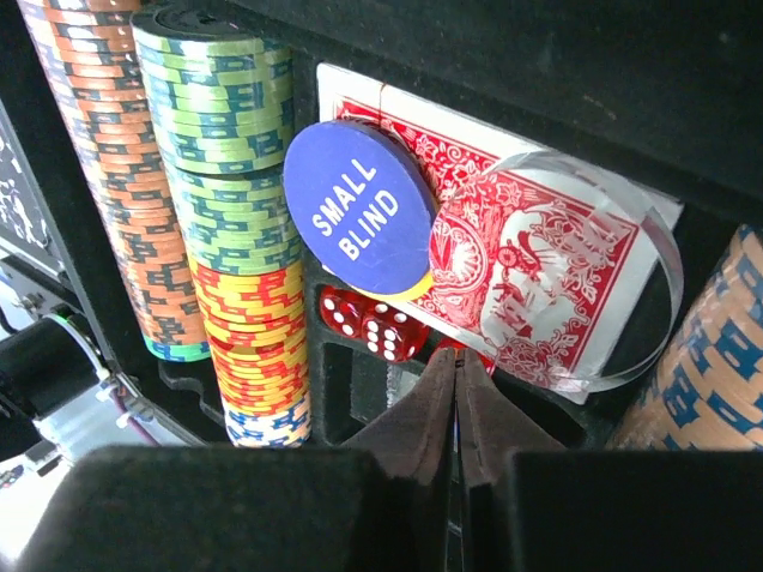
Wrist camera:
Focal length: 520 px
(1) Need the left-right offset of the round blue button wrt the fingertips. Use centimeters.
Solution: 2.4 cm left.
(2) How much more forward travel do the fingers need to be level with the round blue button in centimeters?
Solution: About 2.1 cm.
